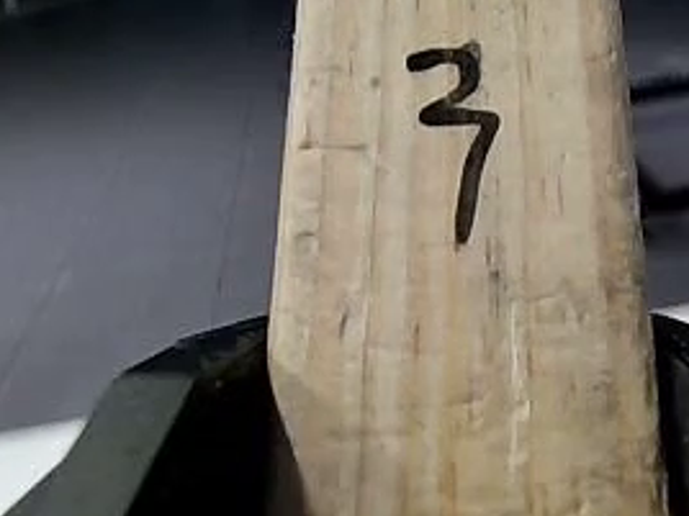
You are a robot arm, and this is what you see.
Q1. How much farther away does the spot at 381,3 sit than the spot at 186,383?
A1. How much farther the spot at 381,3 is than the spot at 186,383 from the camera: 0.026 m.

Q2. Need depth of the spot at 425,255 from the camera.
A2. The distance from the camera to the spot at 425,255 comes out to 0.082 m.

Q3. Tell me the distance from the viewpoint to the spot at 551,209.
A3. The distance from the camera to the spot at 551,209 comes out to 0.081 m.

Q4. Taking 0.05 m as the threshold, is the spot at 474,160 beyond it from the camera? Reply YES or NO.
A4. YES.

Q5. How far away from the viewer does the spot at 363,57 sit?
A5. Measured from the camera, the spot at 363,57 is 0.094 m away.

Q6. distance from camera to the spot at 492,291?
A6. The scene depth at the spot at 492,291 is 0.079 m.

